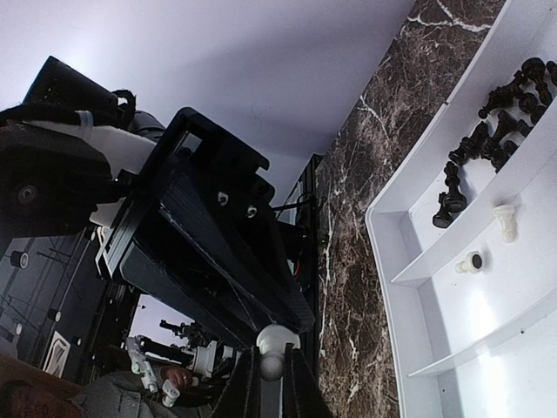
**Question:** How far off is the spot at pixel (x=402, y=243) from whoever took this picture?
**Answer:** Roughly 0.258 meters.

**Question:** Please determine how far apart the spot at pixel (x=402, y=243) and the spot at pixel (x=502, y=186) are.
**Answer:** Roughly 0.119 meters.

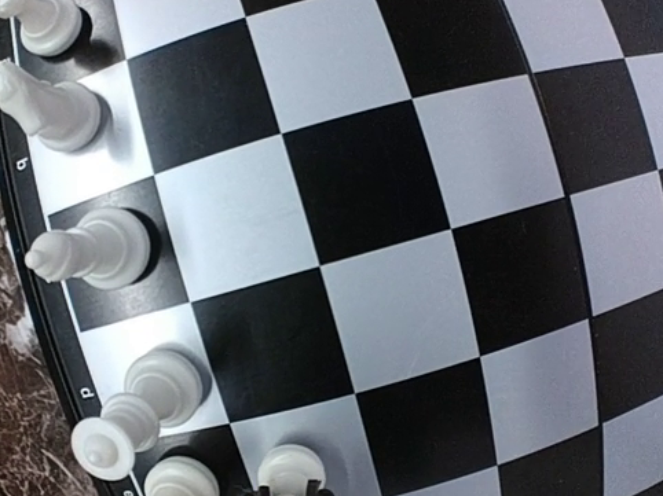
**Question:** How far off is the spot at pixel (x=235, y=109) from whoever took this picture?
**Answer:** Roughly 0.105 meters.

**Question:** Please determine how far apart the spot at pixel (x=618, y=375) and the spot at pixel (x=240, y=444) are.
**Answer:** Roughly 0.103 meters.

